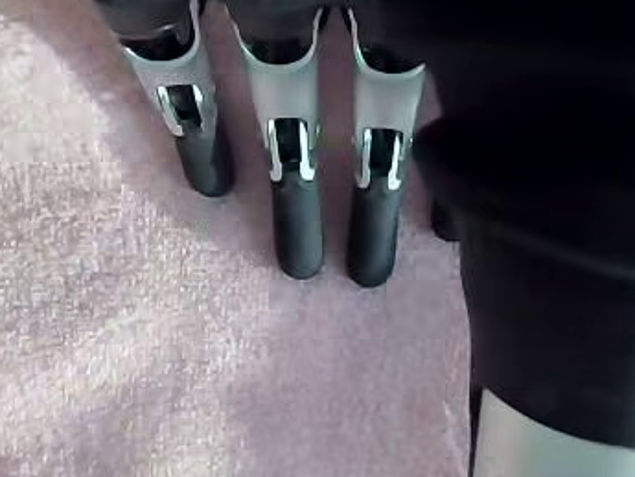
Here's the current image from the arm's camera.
The camera sees the spot at pixel (x=490, y=466) at a depth of 7.5 centimetres.
Seen from the camera, the spot at pixel (x=402, y=188) lies at a depth of 14.9 centimetres.
Of the spot at pixel (x=302, y=105) and the spot at pixel (x=595, y=374), the lower depth value goes to the spot at pixel (x=595, y=374).
The distance between the lens and the spot at pixel (x=278, y=150) is 13.5 centimetres.
